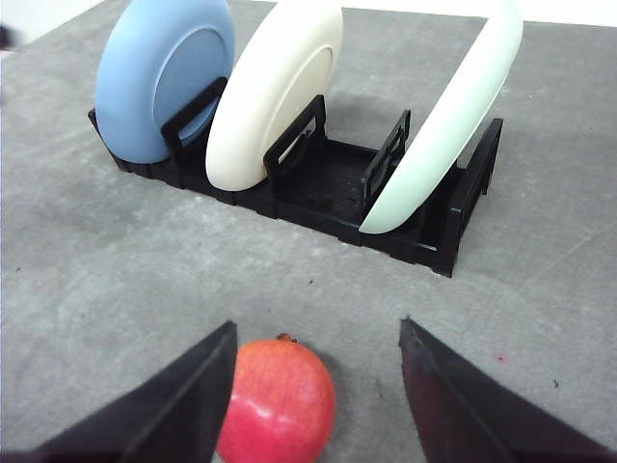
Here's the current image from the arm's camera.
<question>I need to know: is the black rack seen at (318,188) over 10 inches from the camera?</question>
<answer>Yep.</answer>
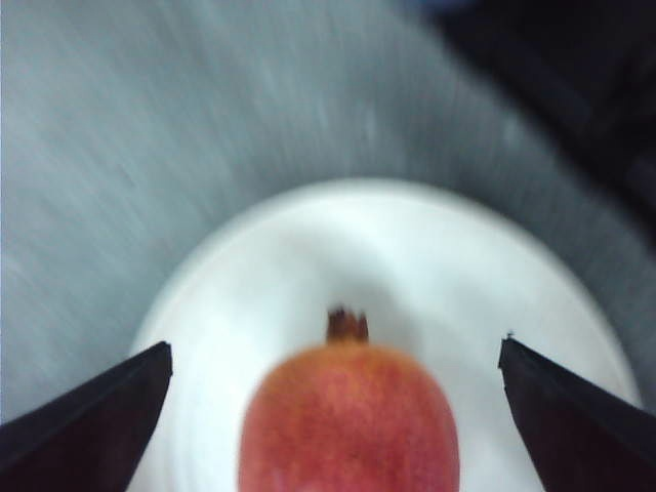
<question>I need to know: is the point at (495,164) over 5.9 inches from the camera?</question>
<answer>Yep.</answer>
